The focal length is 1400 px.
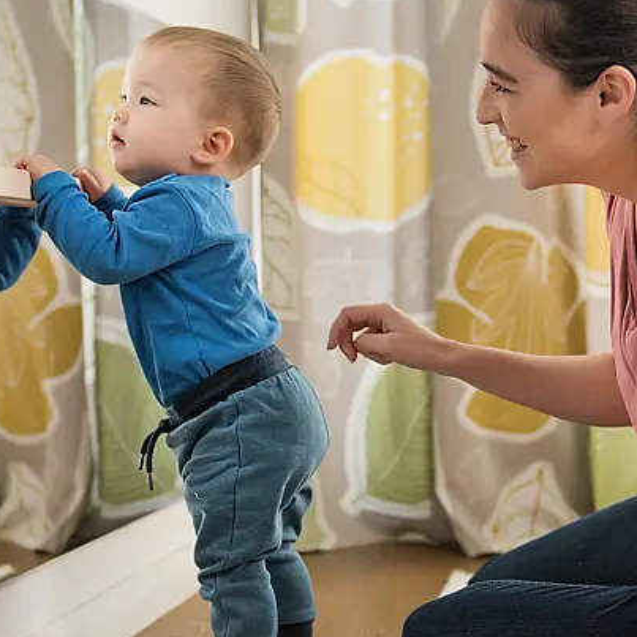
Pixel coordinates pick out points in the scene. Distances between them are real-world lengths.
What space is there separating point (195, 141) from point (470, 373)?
0.44m

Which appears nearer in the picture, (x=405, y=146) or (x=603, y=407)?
(x=603, y=407)

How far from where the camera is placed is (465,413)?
2.65 meters

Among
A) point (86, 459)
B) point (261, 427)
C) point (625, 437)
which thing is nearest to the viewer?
point (261, 427)

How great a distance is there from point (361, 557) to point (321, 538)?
112 mm

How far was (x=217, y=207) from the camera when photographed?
168 cm

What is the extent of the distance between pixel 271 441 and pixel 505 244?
109 centimetres

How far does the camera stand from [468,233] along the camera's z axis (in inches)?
104

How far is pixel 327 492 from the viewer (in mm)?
2713

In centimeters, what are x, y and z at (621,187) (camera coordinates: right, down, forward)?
(32, -14, 147)

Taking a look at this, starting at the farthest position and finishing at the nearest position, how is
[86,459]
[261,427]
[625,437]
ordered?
[625,437], [86,459], [261,427]

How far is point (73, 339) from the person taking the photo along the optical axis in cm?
195

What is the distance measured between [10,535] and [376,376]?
1.14 metres

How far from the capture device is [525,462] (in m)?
2.62

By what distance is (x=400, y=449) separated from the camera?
2.72 m

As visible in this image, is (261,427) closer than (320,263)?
Yes

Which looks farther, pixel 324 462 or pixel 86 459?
pixel 324 462

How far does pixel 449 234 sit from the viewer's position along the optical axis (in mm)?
2654

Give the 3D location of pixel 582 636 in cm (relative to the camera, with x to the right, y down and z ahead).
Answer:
(29, 35, 153)

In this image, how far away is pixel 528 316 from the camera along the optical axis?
8.56 feet

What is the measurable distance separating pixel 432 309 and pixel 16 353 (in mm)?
1117

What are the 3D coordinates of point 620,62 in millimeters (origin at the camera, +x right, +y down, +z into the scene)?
(295, -250, 1363)

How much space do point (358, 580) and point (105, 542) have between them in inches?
21.9
